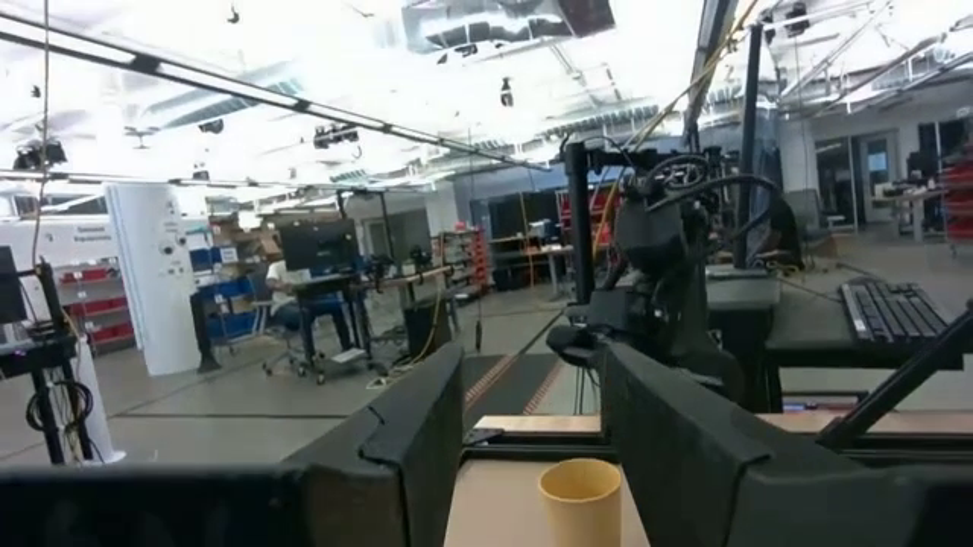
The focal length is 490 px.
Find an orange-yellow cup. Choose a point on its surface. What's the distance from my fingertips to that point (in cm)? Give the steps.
Where the fingertips would meet: at (536, 364), depth: about 11.0 cm
Orange-yellow cup: at (579, 483), depth: about 51.8 cm
Ahead = object depth - fingertip depth = 51.8 - 11.0 = 40.8 cm
Right of the fingertips: about 8.4 cm
Down from the fingertips: about 19.8 cm
Total distance = sqrt(ahead^2 + right^2 + down^2) = sqrt(40.8^2 + 8.4^2 + 19.8^2) = 46.1 cm
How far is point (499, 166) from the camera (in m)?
5.579
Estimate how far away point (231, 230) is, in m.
5.373
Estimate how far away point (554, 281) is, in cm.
566.8
